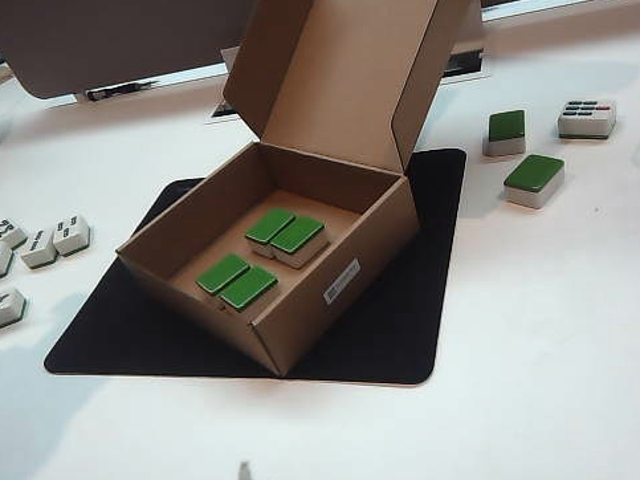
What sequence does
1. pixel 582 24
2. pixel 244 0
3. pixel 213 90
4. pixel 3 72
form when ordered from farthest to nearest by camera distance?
1. pixel 3 72
2. pixel 213 90
3. pixel 244 0
4. pixel 582 24

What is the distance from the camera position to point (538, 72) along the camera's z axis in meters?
0.69

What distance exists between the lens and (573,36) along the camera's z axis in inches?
28.42

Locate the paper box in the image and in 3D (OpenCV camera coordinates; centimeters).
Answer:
(285,312), at (-2.5, 5.2, 43.4)

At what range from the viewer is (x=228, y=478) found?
0.40 metres

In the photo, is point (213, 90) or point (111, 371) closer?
point (111, 371)

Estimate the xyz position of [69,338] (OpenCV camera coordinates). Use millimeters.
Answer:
(-240, 95, 575)

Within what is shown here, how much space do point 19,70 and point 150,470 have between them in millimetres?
876

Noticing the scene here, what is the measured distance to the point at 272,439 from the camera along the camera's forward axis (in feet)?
1.37

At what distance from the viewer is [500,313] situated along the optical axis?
1.452 ft

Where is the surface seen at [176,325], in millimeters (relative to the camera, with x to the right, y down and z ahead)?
(-129, 77, 540)

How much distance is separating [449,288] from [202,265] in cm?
25.1

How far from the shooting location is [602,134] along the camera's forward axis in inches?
21.97

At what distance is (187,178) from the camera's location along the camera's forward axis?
0.75 m

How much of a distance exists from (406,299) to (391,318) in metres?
0.02

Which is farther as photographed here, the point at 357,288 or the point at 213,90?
the point at 213,90

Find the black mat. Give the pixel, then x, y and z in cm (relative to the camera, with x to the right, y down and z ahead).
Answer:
(403, 325), at (6.4, 6.6, 46.0)

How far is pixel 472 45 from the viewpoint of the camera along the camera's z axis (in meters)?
0.78

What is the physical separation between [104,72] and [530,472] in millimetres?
927
